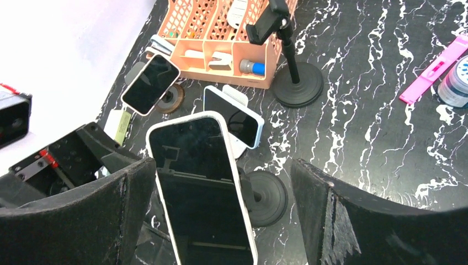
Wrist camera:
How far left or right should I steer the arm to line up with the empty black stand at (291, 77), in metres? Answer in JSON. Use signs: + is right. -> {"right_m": 0.134}
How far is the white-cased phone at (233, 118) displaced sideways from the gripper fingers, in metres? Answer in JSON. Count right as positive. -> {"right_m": 0.008}
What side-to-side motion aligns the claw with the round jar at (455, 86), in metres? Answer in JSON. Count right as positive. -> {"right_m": 0.365}
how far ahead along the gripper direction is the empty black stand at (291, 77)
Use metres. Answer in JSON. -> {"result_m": 0.339}
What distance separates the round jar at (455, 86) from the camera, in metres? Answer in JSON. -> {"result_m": 0.379}
